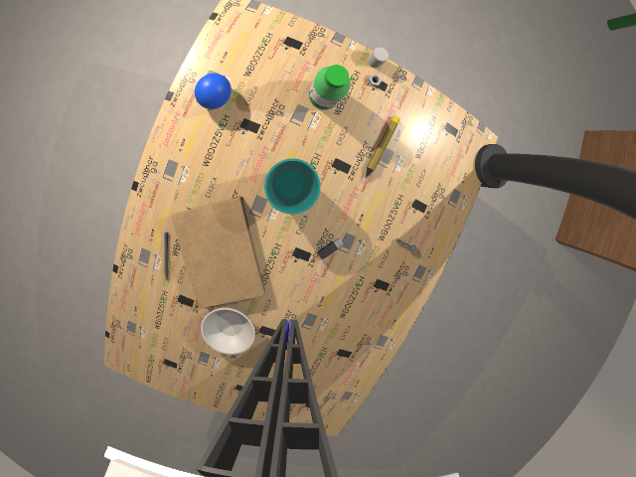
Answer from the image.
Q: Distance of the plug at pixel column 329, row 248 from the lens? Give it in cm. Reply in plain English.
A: Somewhere near 46.9 centimeters.
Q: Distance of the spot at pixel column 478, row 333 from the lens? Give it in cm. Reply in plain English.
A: Somewhere near 137.2 centimeters.
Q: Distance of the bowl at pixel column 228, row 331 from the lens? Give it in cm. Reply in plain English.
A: Somewhere near 48.1 centimeters.
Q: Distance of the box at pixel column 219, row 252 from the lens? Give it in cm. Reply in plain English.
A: Somewhere near 42.5 centimeters.
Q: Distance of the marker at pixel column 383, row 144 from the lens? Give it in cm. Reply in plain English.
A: Somewhere near 43.5 centimeters.
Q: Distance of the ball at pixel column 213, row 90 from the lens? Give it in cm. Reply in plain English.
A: Somewhere near 34.1 centimeters.
